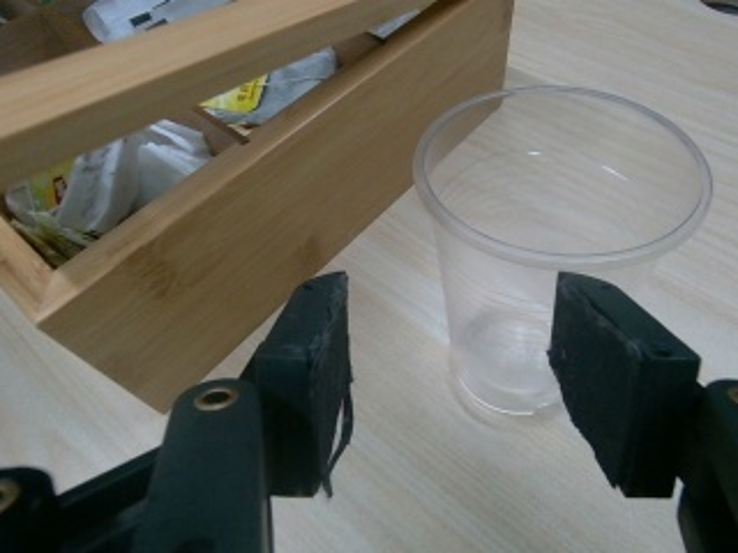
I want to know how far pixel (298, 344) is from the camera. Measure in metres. 0.073 m
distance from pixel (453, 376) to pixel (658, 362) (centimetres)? 12.9 cm
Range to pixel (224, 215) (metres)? 0.166 m
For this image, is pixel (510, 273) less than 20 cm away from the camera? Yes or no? Yes
